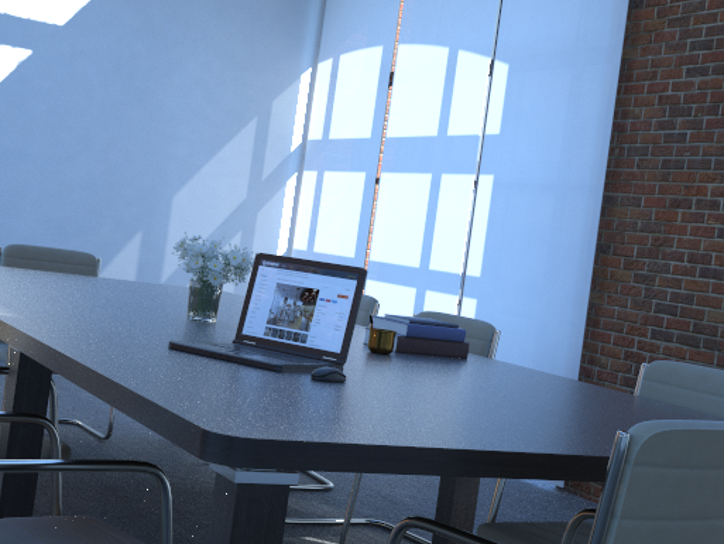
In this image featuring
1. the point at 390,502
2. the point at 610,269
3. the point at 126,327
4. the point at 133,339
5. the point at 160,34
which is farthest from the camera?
the point at 160,34

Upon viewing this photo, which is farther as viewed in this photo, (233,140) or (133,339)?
(233,140)

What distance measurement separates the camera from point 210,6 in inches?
376

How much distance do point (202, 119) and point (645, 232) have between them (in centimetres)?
428

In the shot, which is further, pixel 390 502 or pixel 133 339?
pixel 390 502

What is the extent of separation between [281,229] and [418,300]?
7.08ft

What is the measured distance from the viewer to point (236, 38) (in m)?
9.66

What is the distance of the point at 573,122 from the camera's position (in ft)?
22.6

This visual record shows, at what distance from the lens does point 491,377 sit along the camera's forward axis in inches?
148

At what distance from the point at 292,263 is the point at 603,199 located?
11.7 feet

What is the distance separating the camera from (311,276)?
11.3 ft

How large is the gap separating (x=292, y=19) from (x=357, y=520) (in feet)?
18.3

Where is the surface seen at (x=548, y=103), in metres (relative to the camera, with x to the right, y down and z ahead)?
(1.06, -0.96, 7.12)

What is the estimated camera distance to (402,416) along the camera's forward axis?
2.60 metres

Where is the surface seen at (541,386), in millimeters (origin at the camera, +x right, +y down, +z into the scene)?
(530, 337, 3703)

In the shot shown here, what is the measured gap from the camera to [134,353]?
122 inches

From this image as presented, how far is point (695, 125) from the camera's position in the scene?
6148 millimetres

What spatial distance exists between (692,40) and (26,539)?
4542 mm

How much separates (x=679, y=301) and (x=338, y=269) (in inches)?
124

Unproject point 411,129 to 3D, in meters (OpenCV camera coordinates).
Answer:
(0.34, -0.97, 8.46)

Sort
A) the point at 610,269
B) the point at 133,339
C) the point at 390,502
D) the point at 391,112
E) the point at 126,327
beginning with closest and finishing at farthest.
the point at 133,339, the point at 126,327, the point at 390,502, the point at 610,269, the point at 391,112

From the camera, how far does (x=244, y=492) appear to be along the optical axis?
215 centimetres

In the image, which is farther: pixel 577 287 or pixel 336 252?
pixel 336 252
